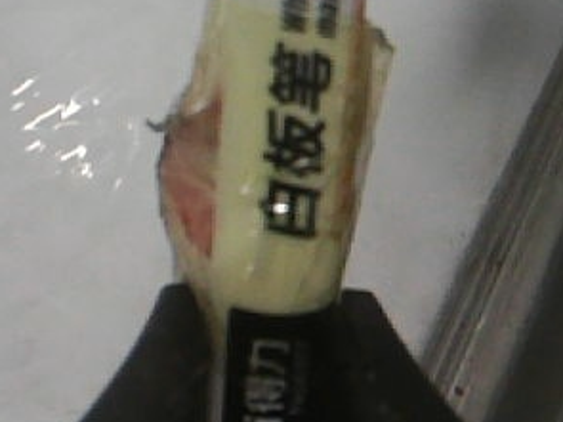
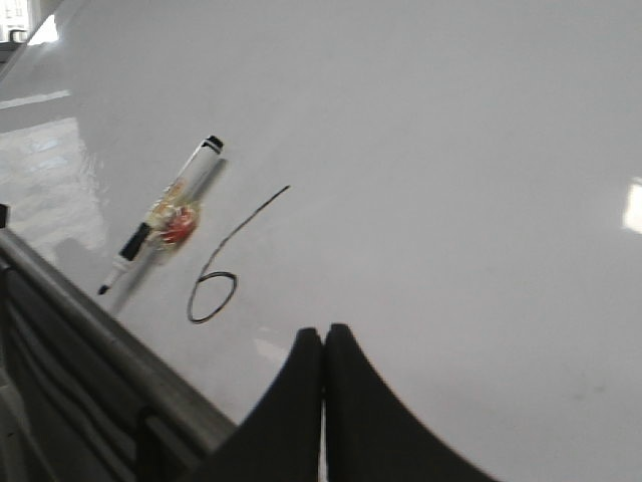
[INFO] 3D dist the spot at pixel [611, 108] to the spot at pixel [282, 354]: 22.0 cm
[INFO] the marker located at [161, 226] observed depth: 36.5 cm
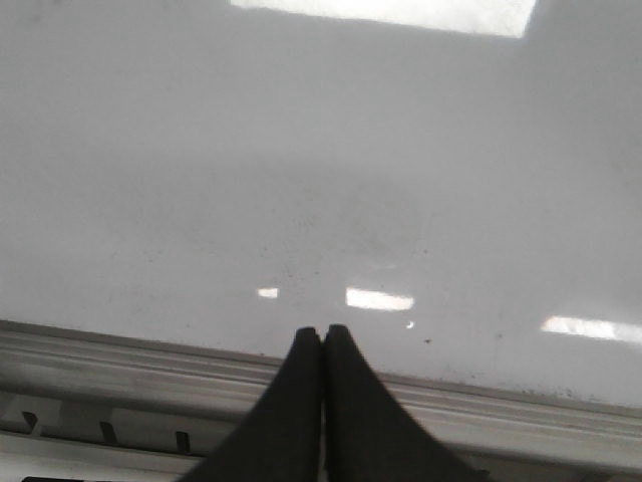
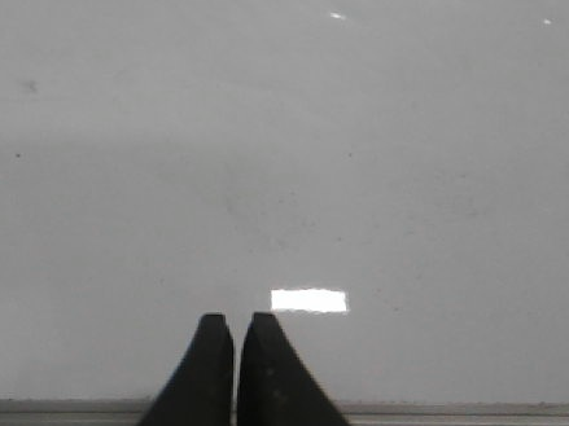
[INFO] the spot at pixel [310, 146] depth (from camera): 15.5 cm
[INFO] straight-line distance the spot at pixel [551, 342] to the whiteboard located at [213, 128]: 9.3 cm
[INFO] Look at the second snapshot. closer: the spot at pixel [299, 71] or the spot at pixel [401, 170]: The spot at pixel [401, 170]
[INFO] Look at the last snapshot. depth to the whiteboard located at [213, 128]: 15.4 cm
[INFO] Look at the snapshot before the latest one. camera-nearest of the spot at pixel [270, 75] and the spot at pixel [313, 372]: The spot at pixel [313, 372]
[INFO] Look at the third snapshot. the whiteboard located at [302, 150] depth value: 16.2 cm
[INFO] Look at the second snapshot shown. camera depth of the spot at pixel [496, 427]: 21.1 cm
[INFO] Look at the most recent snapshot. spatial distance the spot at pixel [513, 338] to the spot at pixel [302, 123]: 7.0 cm
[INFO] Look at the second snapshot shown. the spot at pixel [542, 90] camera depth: 27.7 cm
